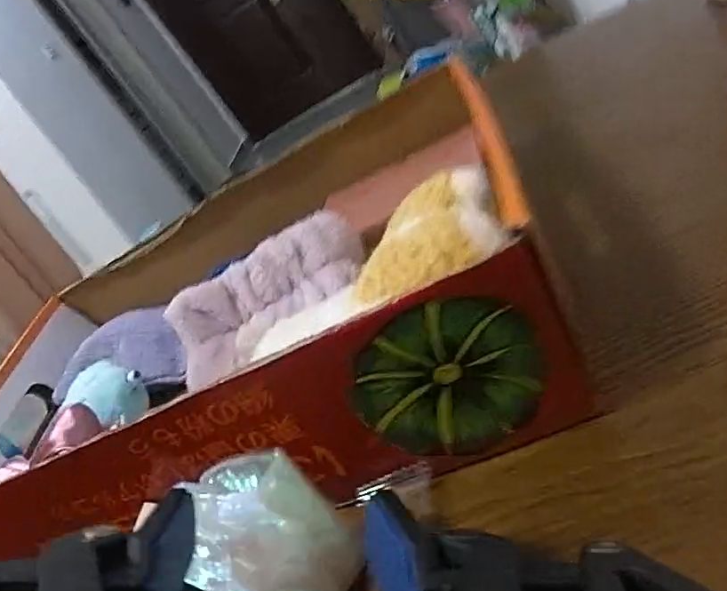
[INFO] measured depth of the spot at <432, 299>: 17.2 cm
[INFO] d(the spot at <84, 122>, the spot at <581, 270>): 306.7 cm
[INFO] the spot at <374, 37> depth beyond the spot at <84, 122>: 122.0 cm
[INFO] distance camera to the spot at <565, 73>: 45.1 cm
[INFO] depth reading for the spot at <537, 333>: 17.8 cm
